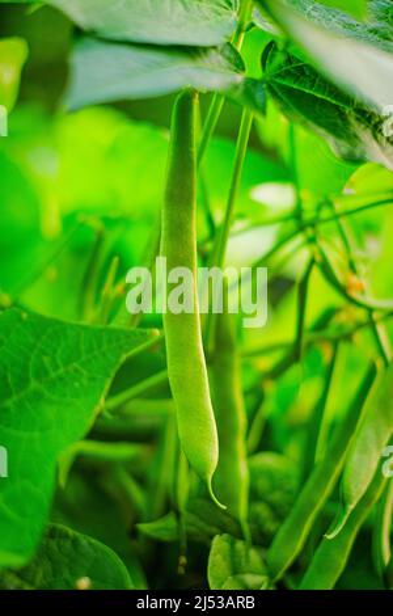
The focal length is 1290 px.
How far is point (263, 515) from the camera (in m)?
0.480
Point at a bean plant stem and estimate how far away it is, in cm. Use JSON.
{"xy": [229, 210], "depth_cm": 43.0}
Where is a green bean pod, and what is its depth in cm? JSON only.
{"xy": [185, 323], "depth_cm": 38.9}
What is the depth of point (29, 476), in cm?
37.6
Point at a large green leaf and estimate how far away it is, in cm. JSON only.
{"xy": [156, 72], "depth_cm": 34.0}
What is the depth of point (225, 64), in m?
0.369
